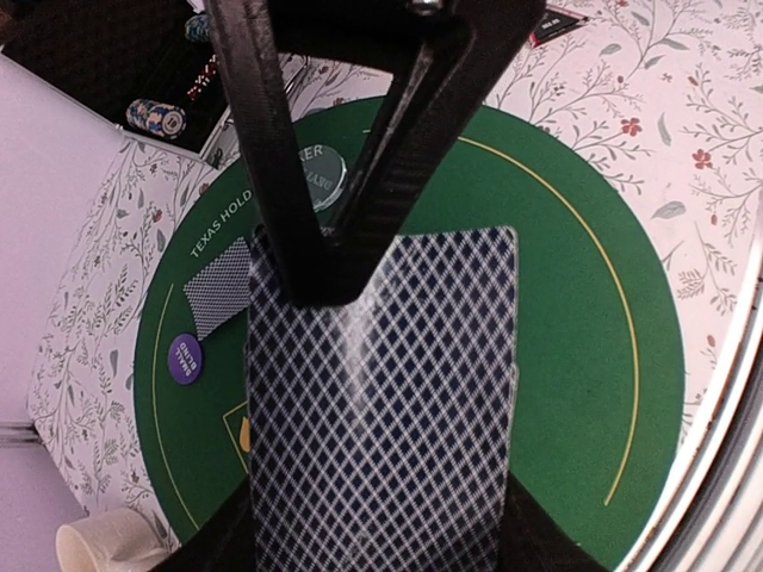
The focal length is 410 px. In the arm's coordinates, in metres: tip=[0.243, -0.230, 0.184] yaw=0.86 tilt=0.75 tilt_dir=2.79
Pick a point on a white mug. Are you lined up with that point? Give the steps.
White mug: at (115, 541)
Going straight down, the gripper lands at: (379, 485)
Error right in the picture ≈ -0.312 m
Error up in the picture ≈ -0.145 m
Picture right, in the arm's axes = (cos(yaw), sin(yaw)) = (cos(0.86), sin(0.86)) = (0.652, 0.758)
Picture up, in the arm's axes = (-sin(yaw), cos(yaw)) = (-0.758, 0.652)
Move = error right × picture right + error up × picture up = -0.312 × (0.652, 0.758) + (-0.145) × (-0.758, 0.652) = (-0.094, -0.331) m
Target = tip + move = (0.243, -0.230) + (-0.094, -0.331) = (0.149, -0.561) m
Distance to move = √((-0.094)² + (-0.331)²) = 0.344 m
Lined up (within 0.02 m)? 0.344 ≥ 0.02, so no
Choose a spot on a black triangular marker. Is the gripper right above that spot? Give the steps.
Black triangular marker: at (557, 23)
Going straight down, the gripper lands at: (379, 485)
Error right in the picture ≈ 0.114 m
Error up in the picture ≈ 0.324 m
Picture right, in the arm's axes = (cos(yaw), sin(yaw)) = (cos(0.86), sin(0.86)) = (0.652, 0.758)
Picture up, in the arm's axes = (-sin(yaw), cos(yaw)) = (-0.758, 0.652)
Move = error right × picture right + error up × picture up = 0.114 × (0.652, 0.758) + 0.324 × (-0.758, 0.652) = (-0.171, 0.298) m
Target = tip + move = (0.243, -0.230) + (-0.171, 0.298) = (0.072, 0.068) m
Distance to move = √((-0.171)² + 0.298²) = 0.344 m
Lined up (within 0.02 m)? 0.344 ≥ 0.02, so no
